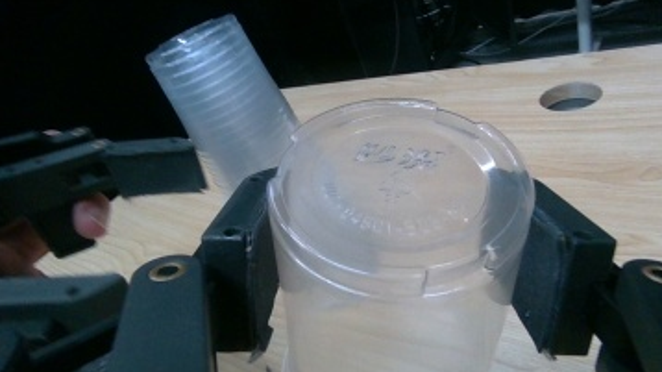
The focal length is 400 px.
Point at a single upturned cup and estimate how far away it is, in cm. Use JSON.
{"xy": [400, 237], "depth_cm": 7.3}
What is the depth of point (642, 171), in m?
0.264
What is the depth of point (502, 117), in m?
0.376
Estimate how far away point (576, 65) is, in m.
0.399
